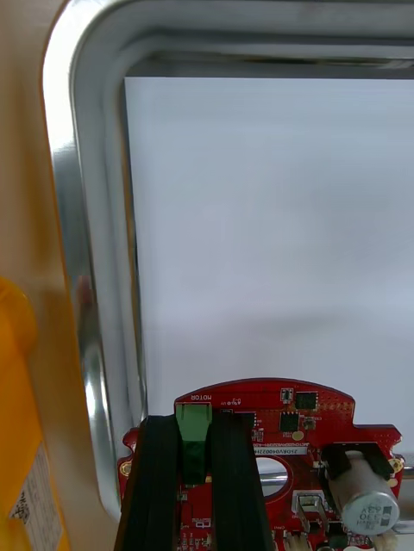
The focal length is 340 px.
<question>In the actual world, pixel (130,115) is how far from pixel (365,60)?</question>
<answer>Estimated: 9.4 centimeters.</answer>
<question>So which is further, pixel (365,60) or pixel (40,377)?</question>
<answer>The more distant is pixel (40,377).</answer>
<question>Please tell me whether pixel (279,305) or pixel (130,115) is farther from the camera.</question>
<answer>I'd go with pixel (279,305).</answer>
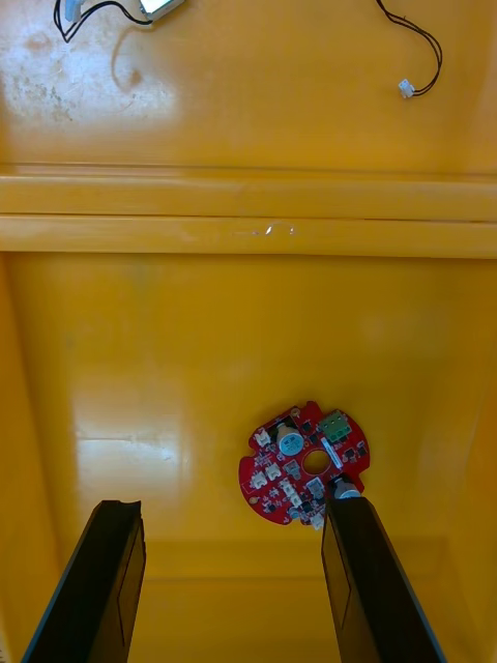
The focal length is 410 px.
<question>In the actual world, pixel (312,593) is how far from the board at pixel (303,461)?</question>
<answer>Estimated: 12.7 centimeters.</answer>
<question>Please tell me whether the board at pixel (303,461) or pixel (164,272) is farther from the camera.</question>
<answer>I'd go with the board at pixel (303,461).</answer>
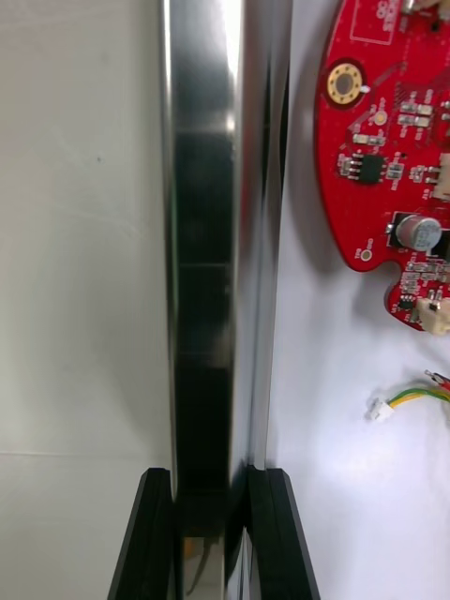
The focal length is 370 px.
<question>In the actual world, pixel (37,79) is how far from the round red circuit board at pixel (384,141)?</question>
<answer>Estimated: 7.9 centimeters.</answer>
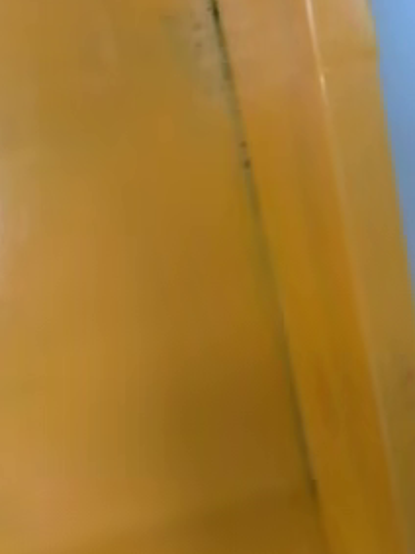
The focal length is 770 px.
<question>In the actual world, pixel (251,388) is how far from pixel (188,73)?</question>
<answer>Estimated: 11.0 centimeters.</answer>
